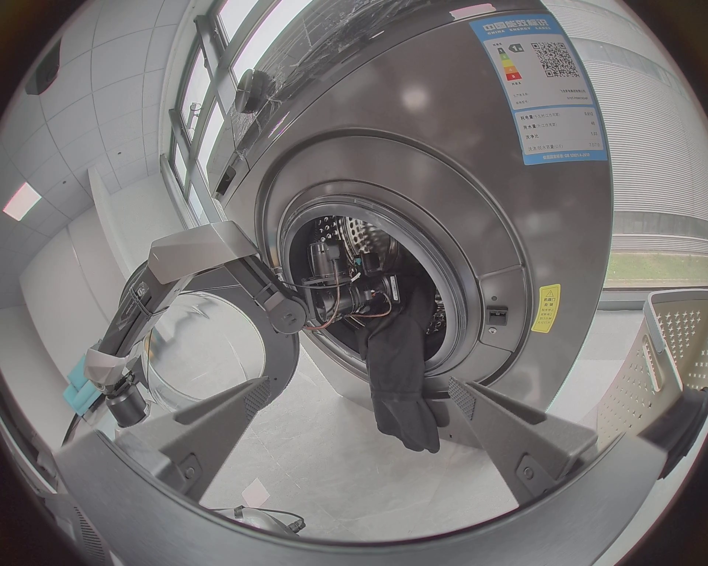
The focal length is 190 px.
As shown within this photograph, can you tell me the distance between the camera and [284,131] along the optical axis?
0.174m

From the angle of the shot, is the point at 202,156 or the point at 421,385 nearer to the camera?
the point at 421,385

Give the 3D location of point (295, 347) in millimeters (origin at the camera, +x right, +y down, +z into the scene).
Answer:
(-142, 155, 437)

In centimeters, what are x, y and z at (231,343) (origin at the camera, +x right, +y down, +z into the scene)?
(-26.3, 12.9, 35.5)

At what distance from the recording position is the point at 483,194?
0.117m

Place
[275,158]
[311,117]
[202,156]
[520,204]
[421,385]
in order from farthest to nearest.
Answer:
1. [202,156]
2. [421,385]
3. [275,158]
4. [311,117]
5. [520,204]

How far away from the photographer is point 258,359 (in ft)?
1.311

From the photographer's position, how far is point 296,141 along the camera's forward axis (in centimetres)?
17.8

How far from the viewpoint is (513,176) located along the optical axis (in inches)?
3.82

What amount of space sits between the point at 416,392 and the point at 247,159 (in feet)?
1.511

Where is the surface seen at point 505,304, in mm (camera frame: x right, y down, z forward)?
(145, 21, 155)

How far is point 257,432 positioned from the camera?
598 millimetres

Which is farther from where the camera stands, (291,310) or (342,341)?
(342,341)

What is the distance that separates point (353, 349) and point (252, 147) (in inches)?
15.66

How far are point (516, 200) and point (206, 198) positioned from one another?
9.460 ft

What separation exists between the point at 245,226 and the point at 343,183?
0.264 metres

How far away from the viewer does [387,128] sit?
0.127 meters

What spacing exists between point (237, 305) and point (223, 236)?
0.185m

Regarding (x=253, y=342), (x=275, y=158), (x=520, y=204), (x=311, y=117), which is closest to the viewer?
(x=520, y=204)

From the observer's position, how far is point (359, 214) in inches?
7.67

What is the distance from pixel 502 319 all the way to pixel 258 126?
0.355m

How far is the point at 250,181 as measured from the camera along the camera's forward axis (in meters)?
0.259

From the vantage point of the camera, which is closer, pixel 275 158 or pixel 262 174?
pixel 275 158
